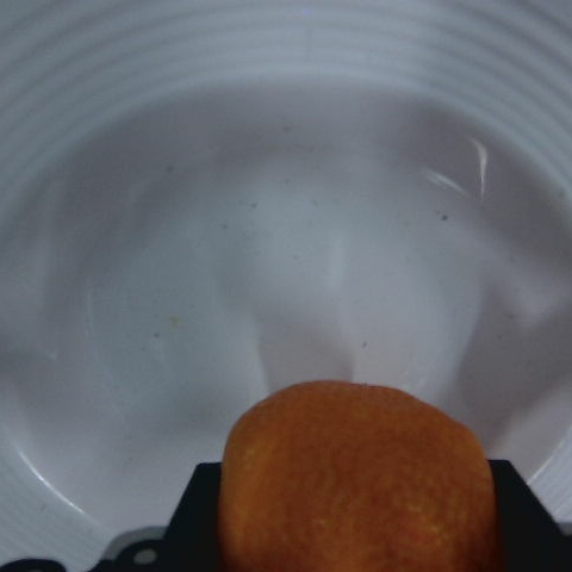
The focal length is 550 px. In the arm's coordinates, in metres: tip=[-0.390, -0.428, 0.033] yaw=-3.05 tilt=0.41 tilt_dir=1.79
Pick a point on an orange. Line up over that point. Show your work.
Orange: at (348, 477)
Going straight down, the gripper lands at: (339, 424)
Error right in the picture ≈ -0.004 m
Error up in the picture ≈ 0.040 m (measured in the arm's xy plane; from this camera angle, the point appears below the landing spot)
Picture right, in the arm's axes = (cos(yaw), sin(yaw)) = (cos(-3.05), sin(-3.05)) = (-0.996, -0.091)
Picture up, in the arm's axes = (-sin(yaw), cos(yaw)) = (0.091, -0.996)
Move = error right × picture right + error up × picture up = -0.004 × (-0.996, -0.091) + 0.040 × (0.091, -0.996) = (0.008, -0.039) m
New position = tip + move = (-0.390, -0.428) + (0.008, -0.039) = (-0.382, -0.467) m
Distance to move = √(0.008² + (-0.039)²) = 0.040 m
Lined up before the move (within 0.02 m)? 0.040 ≥ 0.02, so no
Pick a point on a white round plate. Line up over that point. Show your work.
White round plate: at (198, 205)
Going straight down, the gripper lands at: (339, 424)
Error right in the picture ≈ -0.038 m
Error up in the picture ≈ 0.077 m
Picture right, in the arm's axes = (cos(yaw), sin(yaw)) = (cos(-3.05), sin(-3.05)) = (-0.996, -0.091)
Picture up, in the arm's axes = (-sin(yaw), cos(yaw)) = (0.091, -0.996)
Move = error right × picture right + error up × picture up = -0.038 × (-0.996, -0.091) + 0.077 × (0.091, -0.996) = (0.045, -0.073) m
New position = tip + move = (-0.390, -0.428) + (0.045, -0.073) = (-0.345, -0.501) m
Distance to move = √(0.045² + (-0.073)²) = 0.086 m
Lined up before the move (within 0.02 m)? 0.086 ≥ 0.02, so no
